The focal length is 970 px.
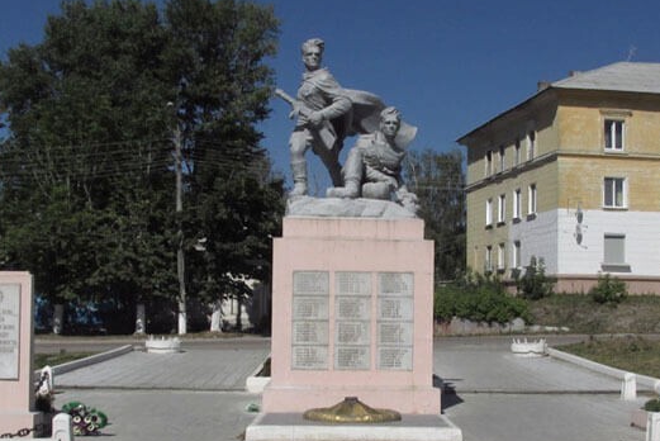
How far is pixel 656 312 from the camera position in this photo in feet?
127

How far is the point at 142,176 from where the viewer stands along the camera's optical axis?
129ft

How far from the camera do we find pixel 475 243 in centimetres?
5576

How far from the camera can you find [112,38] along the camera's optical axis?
4166cm

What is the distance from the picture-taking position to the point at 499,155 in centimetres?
5159

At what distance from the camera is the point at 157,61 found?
41525mm

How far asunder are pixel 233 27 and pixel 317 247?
3001 cm

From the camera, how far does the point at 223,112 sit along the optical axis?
131 ft

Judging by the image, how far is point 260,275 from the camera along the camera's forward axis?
39595 mm

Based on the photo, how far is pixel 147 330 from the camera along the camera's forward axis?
138ft

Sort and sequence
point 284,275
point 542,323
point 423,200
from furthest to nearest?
1. point 423,200
2. point 542,323
3. point 284,275

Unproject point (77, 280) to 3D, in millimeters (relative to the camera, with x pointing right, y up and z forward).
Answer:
(-9765, -2342, 38001)

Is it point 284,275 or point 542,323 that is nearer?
point 284,275

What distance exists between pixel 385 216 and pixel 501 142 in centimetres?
3960

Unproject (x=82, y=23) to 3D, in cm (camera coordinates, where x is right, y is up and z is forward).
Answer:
(-1072, 853, 4312)

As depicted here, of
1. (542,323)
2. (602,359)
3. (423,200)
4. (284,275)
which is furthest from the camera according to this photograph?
(423,200)

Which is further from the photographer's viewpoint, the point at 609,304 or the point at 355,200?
the point at 609,304

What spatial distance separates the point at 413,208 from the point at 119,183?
1090 inches

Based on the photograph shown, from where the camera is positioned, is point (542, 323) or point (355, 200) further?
point (542, 323)

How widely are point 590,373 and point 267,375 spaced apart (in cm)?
718

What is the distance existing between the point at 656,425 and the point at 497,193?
42216mm

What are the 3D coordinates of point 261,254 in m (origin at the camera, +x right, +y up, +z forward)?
(-2.73, -1.35, 39.07)

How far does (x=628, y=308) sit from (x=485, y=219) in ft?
49.9
